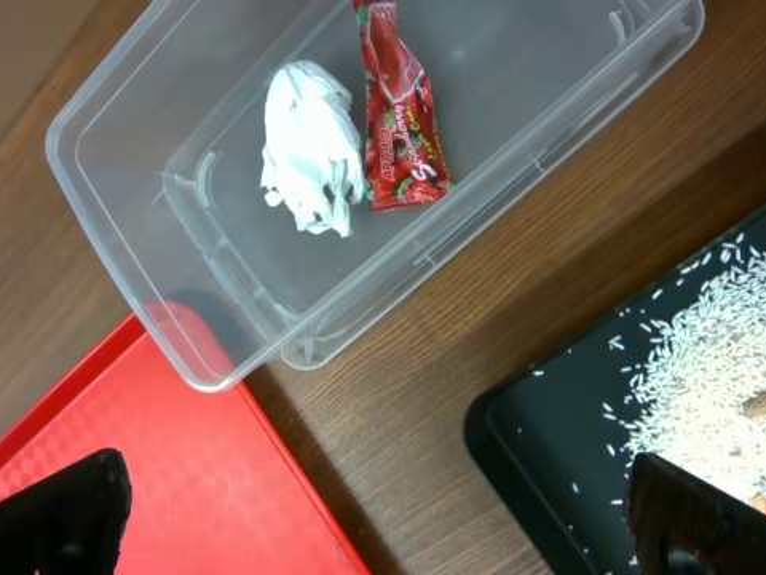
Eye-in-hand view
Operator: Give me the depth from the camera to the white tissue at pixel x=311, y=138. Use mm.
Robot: Depth: 318 millimetres.
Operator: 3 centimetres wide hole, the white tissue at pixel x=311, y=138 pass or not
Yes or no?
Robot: No.
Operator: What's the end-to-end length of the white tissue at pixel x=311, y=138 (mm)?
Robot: Around 101 millimetres long.
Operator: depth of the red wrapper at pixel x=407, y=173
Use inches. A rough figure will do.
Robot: Somewhere near 12 inches.
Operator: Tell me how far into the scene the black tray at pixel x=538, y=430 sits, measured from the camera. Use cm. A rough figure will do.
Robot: Roughly 31 centimetres.
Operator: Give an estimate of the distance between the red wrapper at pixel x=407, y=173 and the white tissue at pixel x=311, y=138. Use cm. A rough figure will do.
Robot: Just about 6 centimetres.
